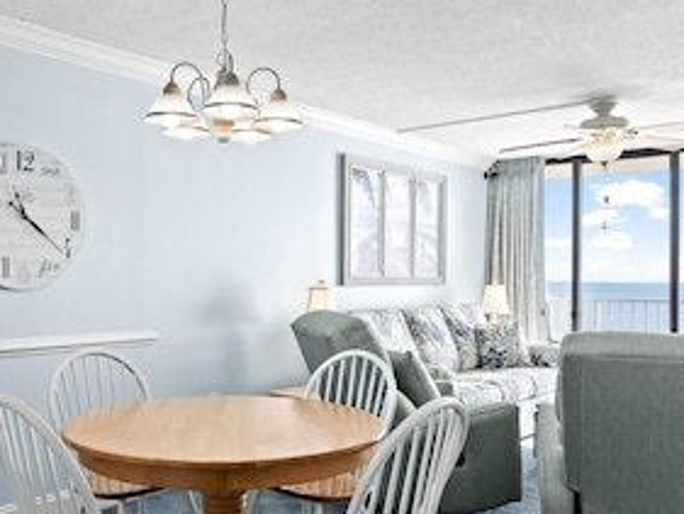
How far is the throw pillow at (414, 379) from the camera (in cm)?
348.8
